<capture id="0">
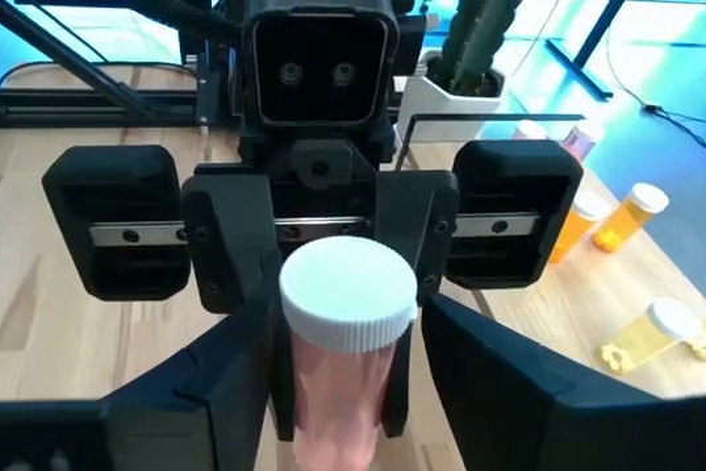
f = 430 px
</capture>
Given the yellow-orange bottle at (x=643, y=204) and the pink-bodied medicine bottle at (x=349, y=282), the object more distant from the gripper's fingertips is the yellow-orange bottle.
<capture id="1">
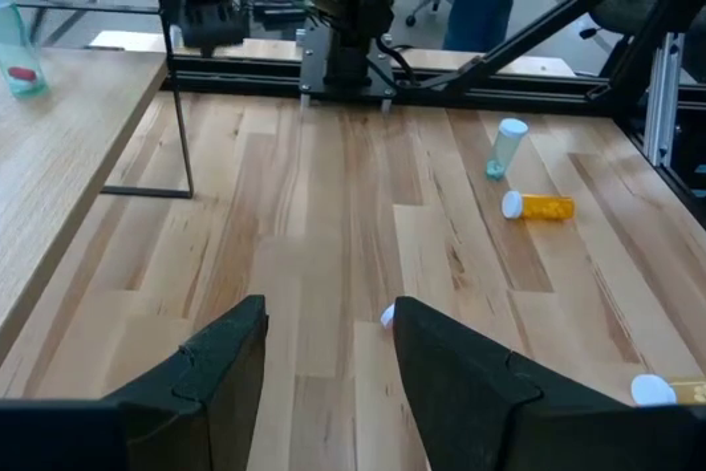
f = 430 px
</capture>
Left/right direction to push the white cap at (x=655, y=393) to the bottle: left.
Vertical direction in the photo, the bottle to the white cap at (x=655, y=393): down.
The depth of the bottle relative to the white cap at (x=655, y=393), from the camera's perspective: farther.
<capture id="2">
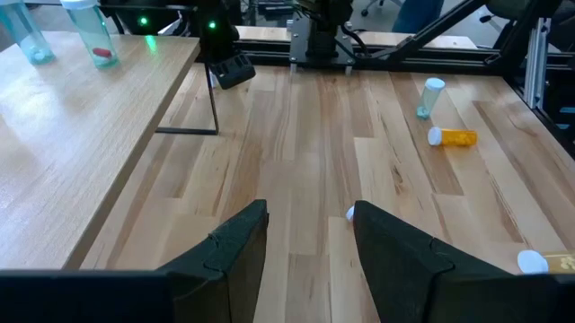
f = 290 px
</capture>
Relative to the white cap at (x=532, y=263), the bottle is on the left in the image.
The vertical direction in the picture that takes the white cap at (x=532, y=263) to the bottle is up.
